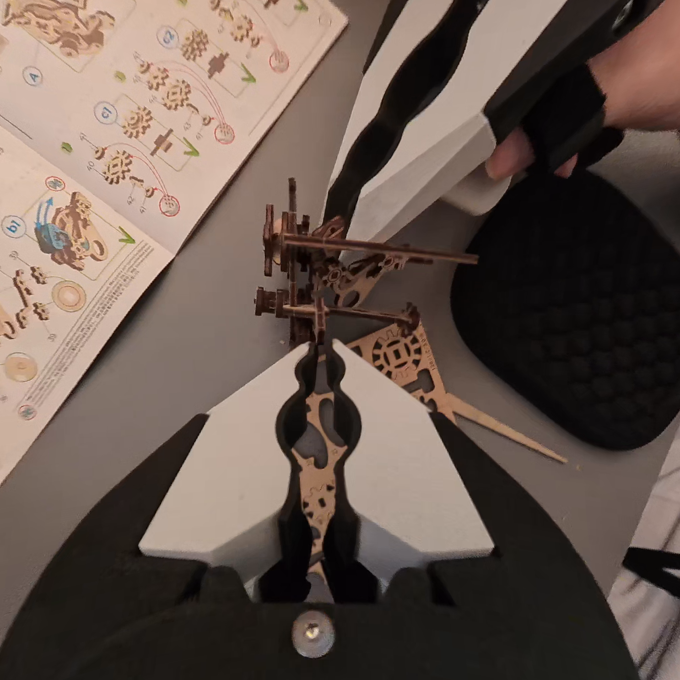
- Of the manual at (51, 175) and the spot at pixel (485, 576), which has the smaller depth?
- the spot at pixel (485, 576)
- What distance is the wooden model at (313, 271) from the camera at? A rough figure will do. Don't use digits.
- one hundred fifty-five millimetres
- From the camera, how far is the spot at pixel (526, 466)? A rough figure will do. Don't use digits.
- two hundred forty-eight millimetres
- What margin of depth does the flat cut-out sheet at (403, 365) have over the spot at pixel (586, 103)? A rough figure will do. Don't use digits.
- ninety millimetres
